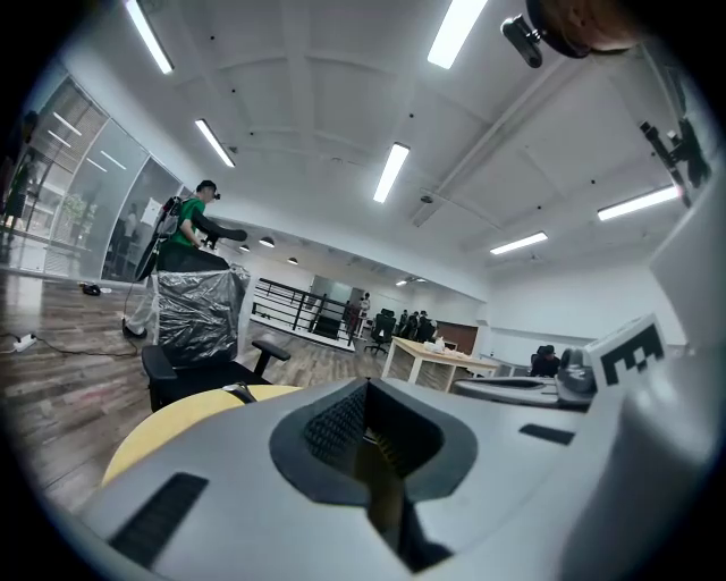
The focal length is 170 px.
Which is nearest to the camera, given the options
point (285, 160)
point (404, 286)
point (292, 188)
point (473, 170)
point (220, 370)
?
point (220, 370)

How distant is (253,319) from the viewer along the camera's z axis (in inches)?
128.70

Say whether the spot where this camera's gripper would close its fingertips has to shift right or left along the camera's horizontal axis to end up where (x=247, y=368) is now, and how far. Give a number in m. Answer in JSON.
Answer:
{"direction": "left", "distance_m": 1.254}

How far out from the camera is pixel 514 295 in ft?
11.500

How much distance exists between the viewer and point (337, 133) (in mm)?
2318

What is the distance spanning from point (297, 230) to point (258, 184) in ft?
5.952

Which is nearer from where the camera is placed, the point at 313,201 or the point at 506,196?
the point at 506,196

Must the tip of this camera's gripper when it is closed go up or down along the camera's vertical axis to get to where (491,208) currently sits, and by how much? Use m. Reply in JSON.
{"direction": "up", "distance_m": 1.609}

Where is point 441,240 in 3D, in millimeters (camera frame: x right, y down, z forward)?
(2003, -1312, 4136)

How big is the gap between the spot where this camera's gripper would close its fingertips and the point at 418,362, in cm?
164.4

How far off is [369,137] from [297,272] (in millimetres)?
4244

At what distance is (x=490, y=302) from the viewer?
4.250 meters

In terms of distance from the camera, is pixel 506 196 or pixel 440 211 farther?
pixel 440 211

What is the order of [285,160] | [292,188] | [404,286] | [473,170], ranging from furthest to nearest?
1. [404,286]
2. [292,188]
3. [285,160]
4. [473,170]

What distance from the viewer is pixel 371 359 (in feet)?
11.204

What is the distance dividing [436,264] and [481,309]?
6.684 feet

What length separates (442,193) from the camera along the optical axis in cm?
280.7

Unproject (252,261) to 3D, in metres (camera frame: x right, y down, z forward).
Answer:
(-3.686, -0.950, 5.007)

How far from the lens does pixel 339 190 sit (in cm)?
367.4

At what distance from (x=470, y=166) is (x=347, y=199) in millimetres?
2737

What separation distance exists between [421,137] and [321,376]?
366.0cm

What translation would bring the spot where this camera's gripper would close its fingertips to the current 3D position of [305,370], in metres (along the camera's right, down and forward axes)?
(-0.758, 0.968, 1.892)

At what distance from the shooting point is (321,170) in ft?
10.535

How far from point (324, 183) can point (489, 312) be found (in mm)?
5462

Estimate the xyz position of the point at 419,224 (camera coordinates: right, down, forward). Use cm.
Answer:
(131.3, -160.2, 387.6)

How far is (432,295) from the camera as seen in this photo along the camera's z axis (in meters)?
5.682

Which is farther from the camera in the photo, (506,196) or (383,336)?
(383,336)
